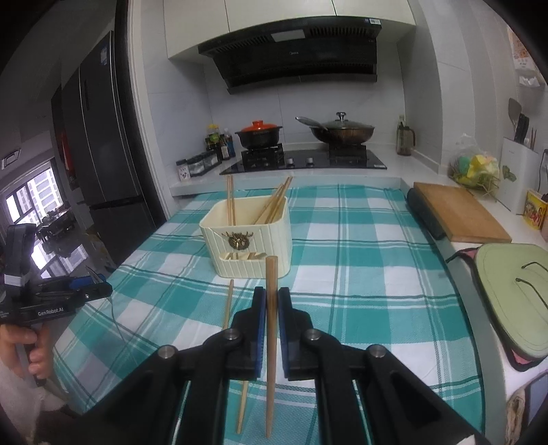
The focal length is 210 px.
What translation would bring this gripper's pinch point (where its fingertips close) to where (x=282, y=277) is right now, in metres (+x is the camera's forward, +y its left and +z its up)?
(0.278, -0.022, -0.042)

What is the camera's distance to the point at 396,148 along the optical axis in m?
1.033

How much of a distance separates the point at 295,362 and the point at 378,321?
27.5 centimetres

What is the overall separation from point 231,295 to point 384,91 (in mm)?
1300

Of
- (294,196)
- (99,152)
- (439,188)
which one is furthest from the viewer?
(99,152)

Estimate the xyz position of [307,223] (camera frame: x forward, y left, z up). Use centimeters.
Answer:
(56.1, -9.9, 3.5)

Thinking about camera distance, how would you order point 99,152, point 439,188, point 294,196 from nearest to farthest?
1. point 439,188
2. point 294,196
3. point 99,152

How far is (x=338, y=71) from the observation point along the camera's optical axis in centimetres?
82.8

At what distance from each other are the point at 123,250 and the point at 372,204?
1576 millimetres

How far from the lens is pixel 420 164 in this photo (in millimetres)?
766

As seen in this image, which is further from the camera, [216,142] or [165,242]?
[216,142]

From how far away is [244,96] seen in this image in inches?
43.42

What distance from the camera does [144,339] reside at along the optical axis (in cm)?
30.3

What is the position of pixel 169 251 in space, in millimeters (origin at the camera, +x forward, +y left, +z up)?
(541, 281, -40)

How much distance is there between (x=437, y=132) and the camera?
1.945ft

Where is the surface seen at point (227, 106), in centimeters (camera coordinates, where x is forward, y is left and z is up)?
(116.4, 28.0, 84.5)

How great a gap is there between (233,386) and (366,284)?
0.279 meters

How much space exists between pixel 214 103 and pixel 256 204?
3.730 feet

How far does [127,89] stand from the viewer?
59.9 centimetres

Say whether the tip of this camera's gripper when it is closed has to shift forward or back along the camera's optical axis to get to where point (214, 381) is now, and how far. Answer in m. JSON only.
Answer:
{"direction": "back", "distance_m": 0.071}

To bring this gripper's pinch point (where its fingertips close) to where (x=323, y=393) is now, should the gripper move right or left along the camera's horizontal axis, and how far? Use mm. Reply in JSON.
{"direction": "right", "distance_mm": 16}

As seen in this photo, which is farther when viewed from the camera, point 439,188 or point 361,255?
point 439,188

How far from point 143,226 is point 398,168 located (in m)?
1.313

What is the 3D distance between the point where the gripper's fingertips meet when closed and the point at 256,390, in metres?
0.192

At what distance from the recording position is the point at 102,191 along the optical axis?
1.025 m

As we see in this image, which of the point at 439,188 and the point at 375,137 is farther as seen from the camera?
the point at 375,137

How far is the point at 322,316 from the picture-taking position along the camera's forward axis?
313 millimetres
